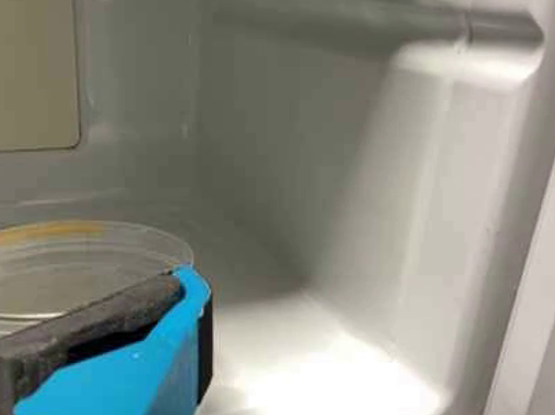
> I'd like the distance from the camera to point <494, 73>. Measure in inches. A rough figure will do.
~9in
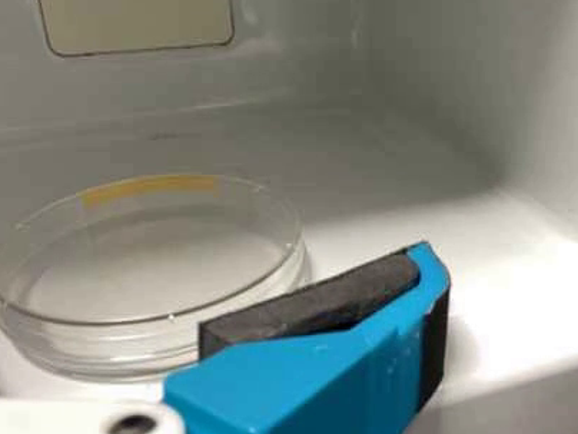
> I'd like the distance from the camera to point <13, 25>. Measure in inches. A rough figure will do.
~15in
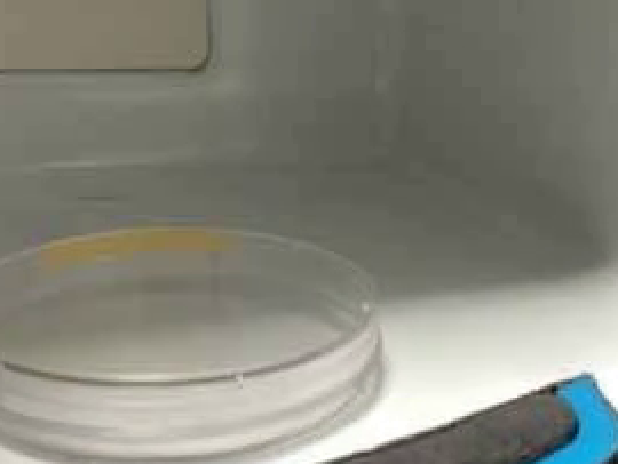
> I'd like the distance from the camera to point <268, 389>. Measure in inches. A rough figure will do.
~9in
